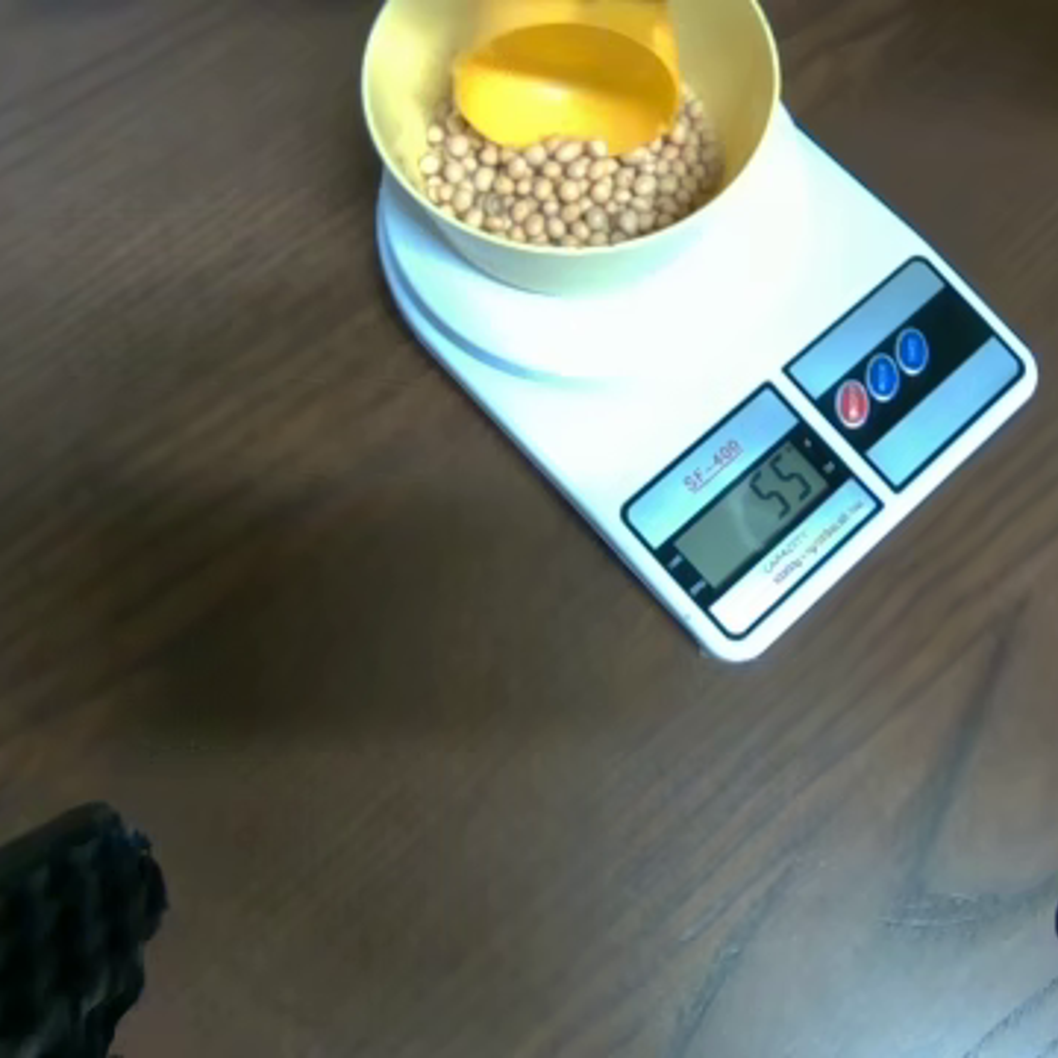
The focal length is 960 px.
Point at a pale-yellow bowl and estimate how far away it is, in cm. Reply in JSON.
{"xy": [612, 265], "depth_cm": 26.5}
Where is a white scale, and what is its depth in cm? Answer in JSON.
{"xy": [747, 401], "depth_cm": 30.8}
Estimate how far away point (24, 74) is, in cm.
36.7
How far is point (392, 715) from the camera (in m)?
0.30
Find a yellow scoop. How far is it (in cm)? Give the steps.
Pixel: (565, 72)
Endpoints: (454, 76), (680, 76)
Size in the image = 680 - 454 = 226 px
Physical size ≈ 7.1 cm
Depth = focal length × physical size / size in the image = 960 × 7.1 / 226 = 30.2 cm
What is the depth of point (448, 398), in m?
0.33
